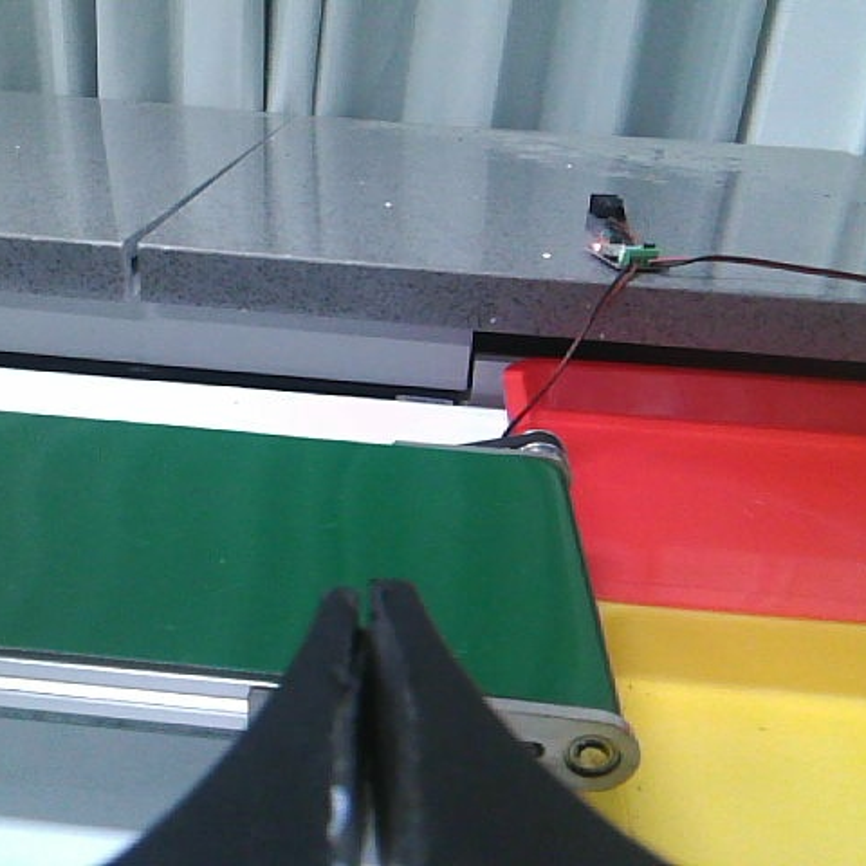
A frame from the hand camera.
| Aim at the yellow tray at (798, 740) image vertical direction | Down |
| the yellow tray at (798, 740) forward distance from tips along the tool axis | 18.0cm |
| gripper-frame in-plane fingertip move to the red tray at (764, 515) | 21.7cm right, then 15.5cm down |
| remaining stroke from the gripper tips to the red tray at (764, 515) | 34.5cm |
